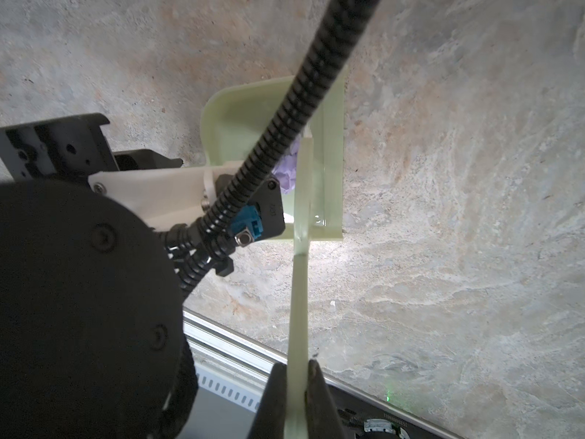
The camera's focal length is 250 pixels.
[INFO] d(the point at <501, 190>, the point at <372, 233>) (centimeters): 10.5
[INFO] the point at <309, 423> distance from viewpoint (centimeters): 6.5
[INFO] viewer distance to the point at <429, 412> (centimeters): 29.9
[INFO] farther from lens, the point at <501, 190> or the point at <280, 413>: point at <501, 190>
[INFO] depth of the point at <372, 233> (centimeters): 23.6
